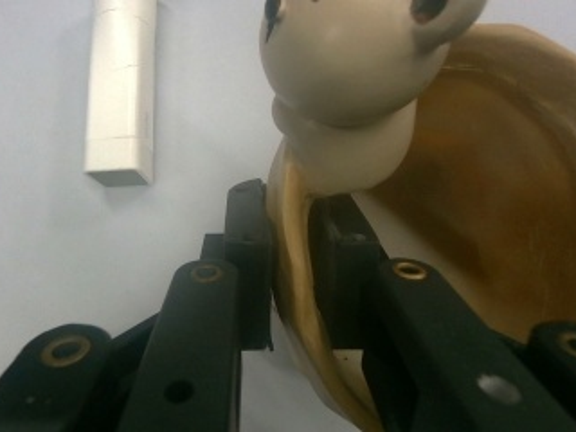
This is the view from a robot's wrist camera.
Estimate how far from the lens the surface at <146, 252> is. Report lengths in cm.
13.9 centimeters.

Distance of the white tube seen at <121, 85> from the lens in cm?
13.3 centimeters.

What's the depth of the surface at <117, 321> in this frame in cm?
13.2 centimeters.

